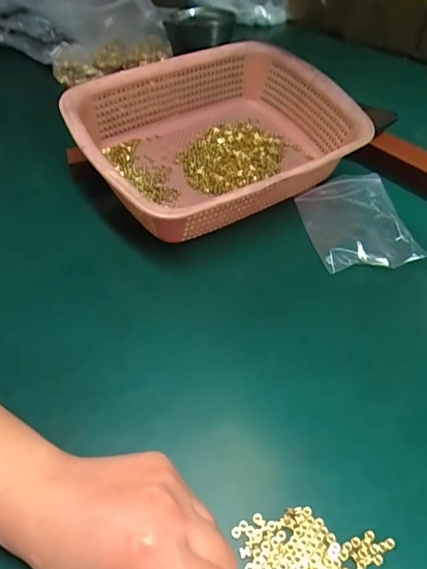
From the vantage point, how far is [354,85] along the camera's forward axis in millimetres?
858

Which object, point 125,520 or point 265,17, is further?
point 265,17

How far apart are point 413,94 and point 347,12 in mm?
197

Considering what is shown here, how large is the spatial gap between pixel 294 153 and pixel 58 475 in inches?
17.75

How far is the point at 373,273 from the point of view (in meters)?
0.424

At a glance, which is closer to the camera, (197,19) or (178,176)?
(178,176)

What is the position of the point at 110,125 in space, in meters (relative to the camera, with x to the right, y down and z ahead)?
(-0.124, -0.192, 0.526)

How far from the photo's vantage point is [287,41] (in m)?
1.005

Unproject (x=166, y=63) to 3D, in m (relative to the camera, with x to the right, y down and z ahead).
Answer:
(-0.053, -0.251, 0.496)

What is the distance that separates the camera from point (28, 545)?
0.213m

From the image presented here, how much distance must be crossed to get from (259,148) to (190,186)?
0.103 m

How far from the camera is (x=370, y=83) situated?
33.68 inches

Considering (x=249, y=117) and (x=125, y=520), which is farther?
(x=249, y=117)

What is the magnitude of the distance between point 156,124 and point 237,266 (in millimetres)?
226

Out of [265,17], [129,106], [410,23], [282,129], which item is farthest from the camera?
[265,17]

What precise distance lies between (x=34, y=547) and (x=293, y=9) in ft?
3.589

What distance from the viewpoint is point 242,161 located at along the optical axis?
1.732ft

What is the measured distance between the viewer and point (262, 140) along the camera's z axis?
21.51 inches

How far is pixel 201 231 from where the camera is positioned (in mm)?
448

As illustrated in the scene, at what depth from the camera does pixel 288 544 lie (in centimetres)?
24.9

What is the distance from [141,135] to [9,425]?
1.281 ft

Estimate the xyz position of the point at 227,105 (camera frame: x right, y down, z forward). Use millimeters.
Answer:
(18, -237, 579)

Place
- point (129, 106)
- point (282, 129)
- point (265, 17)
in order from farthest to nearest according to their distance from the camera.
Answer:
point (265, 17)
point (282, 129)
point (129, 106)
